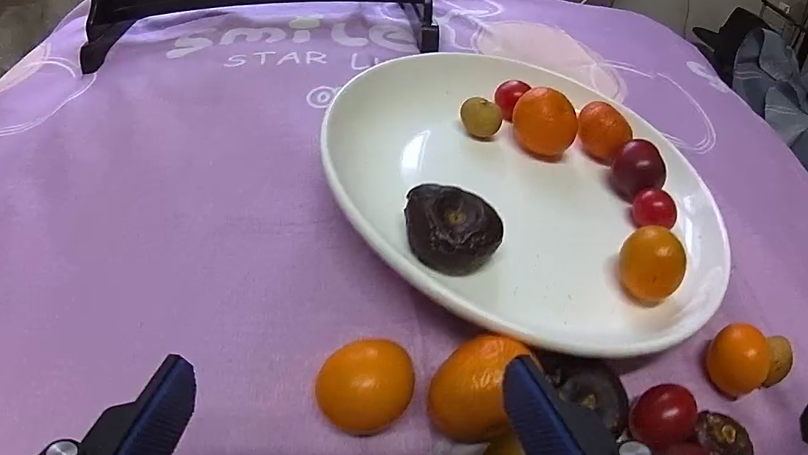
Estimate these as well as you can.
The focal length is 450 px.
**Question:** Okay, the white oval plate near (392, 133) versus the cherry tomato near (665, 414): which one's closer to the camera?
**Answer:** The cherry tomato

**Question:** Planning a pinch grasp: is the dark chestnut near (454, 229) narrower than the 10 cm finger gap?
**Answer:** Yes

